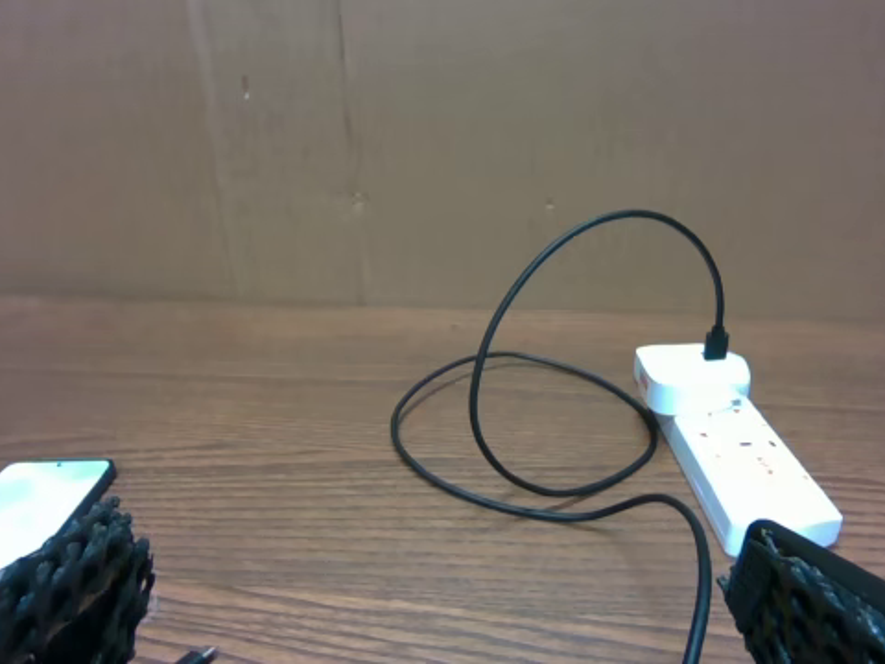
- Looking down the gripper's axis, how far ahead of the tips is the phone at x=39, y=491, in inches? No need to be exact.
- 9 in
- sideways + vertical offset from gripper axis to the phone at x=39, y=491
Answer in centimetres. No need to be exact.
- 26 cm to the left and 17 cm down
